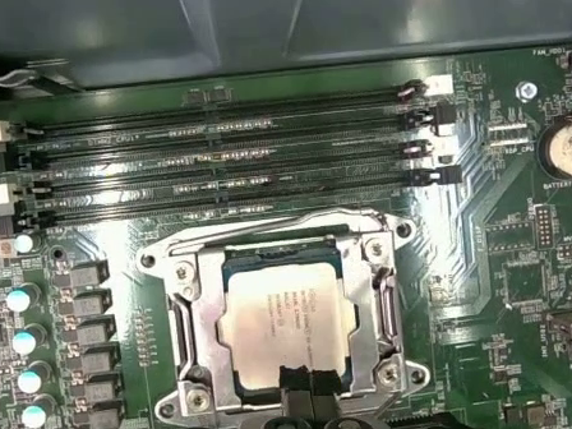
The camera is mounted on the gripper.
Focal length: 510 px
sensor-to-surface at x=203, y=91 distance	18 cm
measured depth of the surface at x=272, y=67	18 cm
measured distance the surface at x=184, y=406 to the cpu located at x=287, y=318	5 cm
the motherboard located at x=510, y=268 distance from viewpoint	20 cm
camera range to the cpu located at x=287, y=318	18 cm
